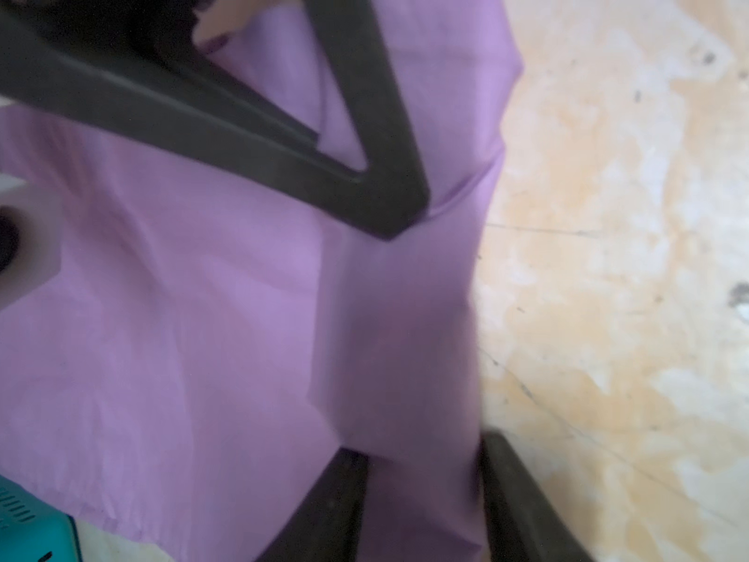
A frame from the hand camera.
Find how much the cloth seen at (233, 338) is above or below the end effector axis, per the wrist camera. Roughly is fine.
13 millimetres up
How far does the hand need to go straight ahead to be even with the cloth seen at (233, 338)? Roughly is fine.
37 millimetres
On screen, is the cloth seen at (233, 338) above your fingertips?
yes
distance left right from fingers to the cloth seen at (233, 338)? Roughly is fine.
73 millimetres to the left
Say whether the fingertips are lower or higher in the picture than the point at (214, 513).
higher
